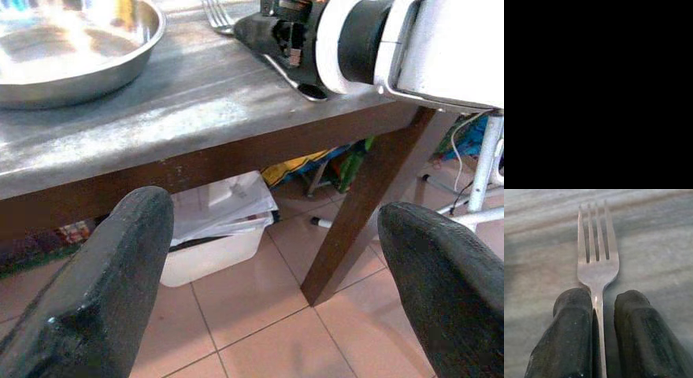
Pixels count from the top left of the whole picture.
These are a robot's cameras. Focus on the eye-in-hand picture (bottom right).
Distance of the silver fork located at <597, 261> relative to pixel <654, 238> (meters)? Estimated: 0.034 meters.
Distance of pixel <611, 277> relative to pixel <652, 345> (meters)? Estimated: 0.053 meters.
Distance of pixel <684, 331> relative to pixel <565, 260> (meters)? Estimated: 0.073 meters.
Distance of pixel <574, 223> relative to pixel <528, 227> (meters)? Estimated: 0.035 meters.
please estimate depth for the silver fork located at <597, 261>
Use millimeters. Approximately 125 millimeters.
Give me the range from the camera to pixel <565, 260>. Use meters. 0.132 meters or so.
